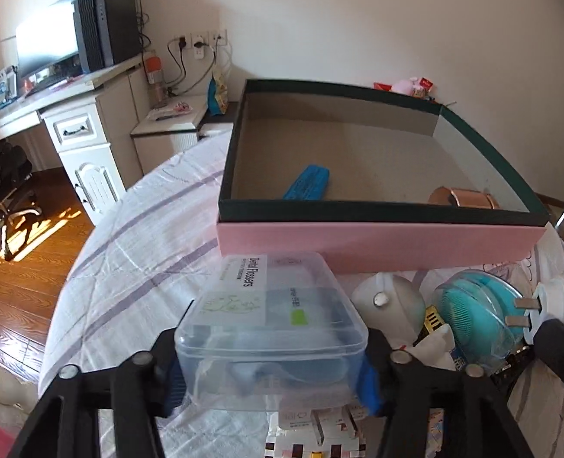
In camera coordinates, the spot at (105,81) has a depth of 68.8 cm.
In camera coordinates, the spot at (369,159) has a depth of 26.5 cm.
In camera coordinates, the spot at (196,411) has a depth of 10.2 cm.
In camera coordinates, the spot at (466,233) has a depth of 14.7 cm.
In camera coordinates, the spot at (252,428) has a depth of 9.9 cm.
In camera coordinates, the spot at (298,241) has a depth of 14.3 cm.
